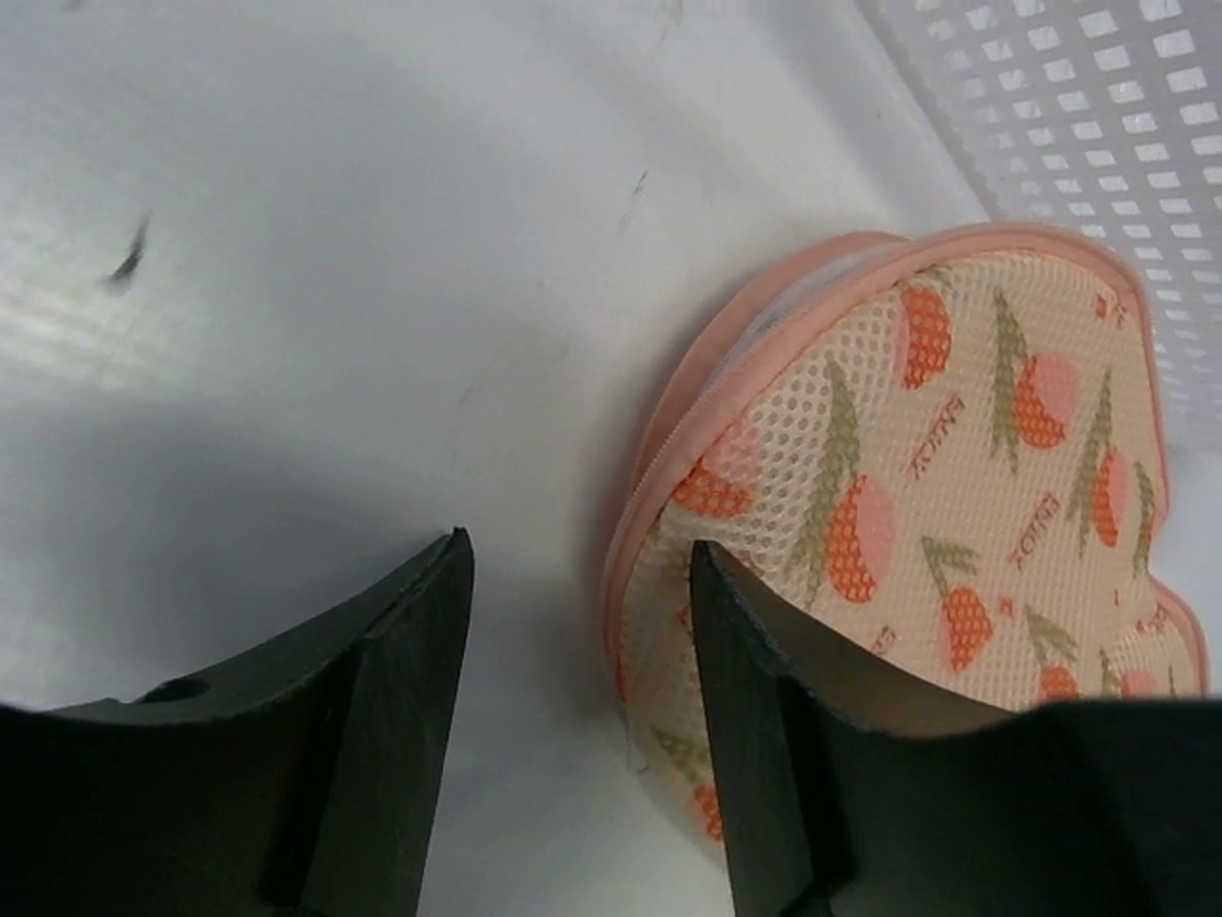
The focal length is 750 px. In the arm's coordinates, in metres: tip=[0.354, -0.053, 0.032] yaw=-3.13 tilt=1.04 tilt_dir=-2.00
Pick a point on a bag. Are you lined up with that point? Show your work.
Bag: at (913, 428)
Spot straight below the gripper: (533, 544)
Error right in the picture ≈ 0.064 m
Error up in the picture ≈ 0.025 m
Picture right, in the arm's axes = (cos(yaw), sin(yaw)) = (cos(-3.13), sin(-3.13)) = (-1.000, -0.012)
Picture up, in the arm's axes = (-sin(yaw), cos(yaw)) = (0.012, -1.000)
Move = error right * picture right + error up * picture up = 0.064 * (-1.000, -0.012) + 0.025 * (0.012, -1.000) = (-0.064, -0.026) m
New position = tip + move = (0.354, -0.053) + (-0.064, -0.026) = (0.290, -0.079) m
Length of the move = sqrt((-0.064)^2 + (-0.026)^2) = 0.069 m
Lined up (within 0.02 m)? 0.069 >= 0.02, so no
